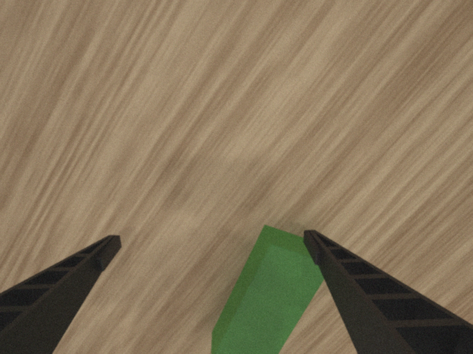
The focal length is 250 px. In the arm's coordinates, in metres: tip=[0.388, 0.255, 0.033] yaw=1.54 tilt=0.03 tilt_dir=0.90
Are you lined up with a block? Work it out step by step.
Block: at (267, 296)
Spot straight below the gripper: (214, 212)
Offset right in the picture ≈ 0.031 m
Offset up in the picture ≈ -0.047 m
Picture right, in the arm's axes = (cos(yaw), sin(yaw)) = (cos(1.54), sin(1.54)) = (0.031, 1.000)
Picture up, in the arm's axes = (-sin(yaw), cos(yaw)) = (-1.000, 0.031)
Move = offset right * picture right + offset up * picture up = 0.031 * (0.031, 1.000) + (-0.047) * (-1.000, 0.031) = (0.048, 0.030) m
Goal = tip + move = (0.388, 0.255) + (0.048, 0.030) = (0.436, 0.285) m
Length of the move = sqrt(0.048^2 + 0.030^2) = 0.057 m
Lined up (within 0.02 m)? 0.057 >= 0.02, so no
